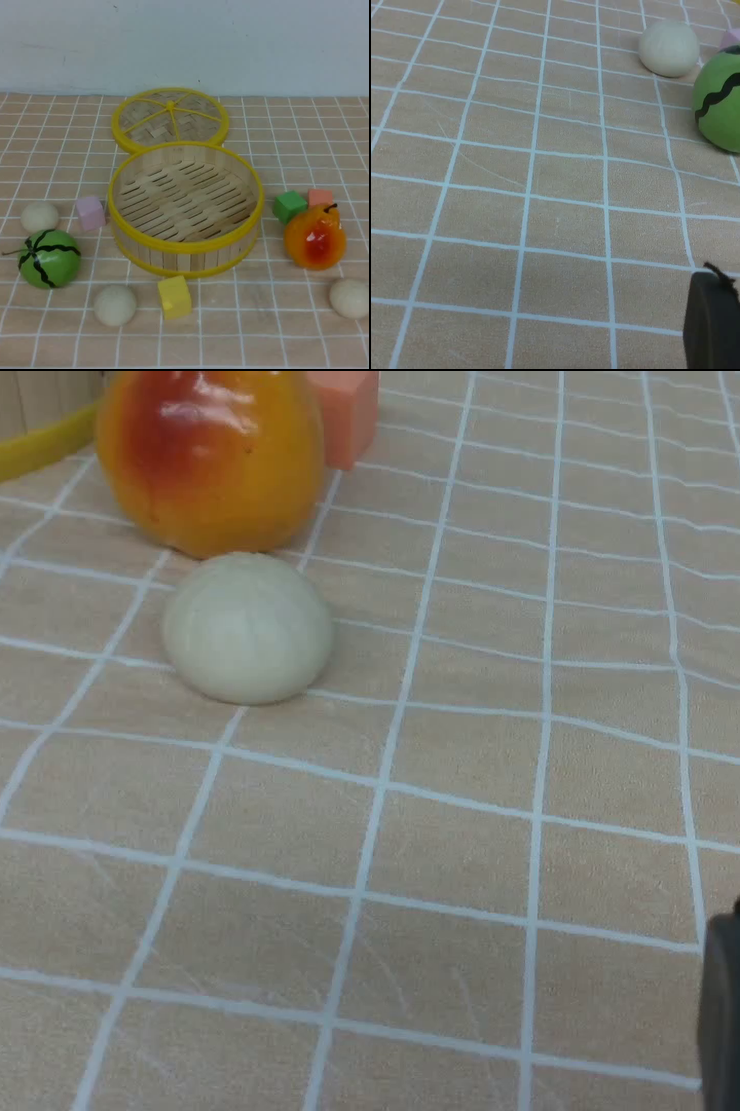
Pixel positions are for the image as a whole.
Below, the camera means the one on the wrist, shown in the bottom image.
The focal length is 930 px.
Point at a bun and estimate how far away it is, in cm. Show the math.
Pixel: (246, 627)
Endpoints: (160, 629), (334, 629)
Span in pixels = 334 - 160 = 174 px
True span ≈ 5.3 cm
Distance from the camera = focal length · true span / span in pixels = 930 · 5.3 / 174 = 28.3 cm
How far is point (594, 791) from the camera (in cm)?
29.5
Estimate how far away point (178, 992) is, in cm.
22.5
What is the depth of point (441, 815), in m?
0.278
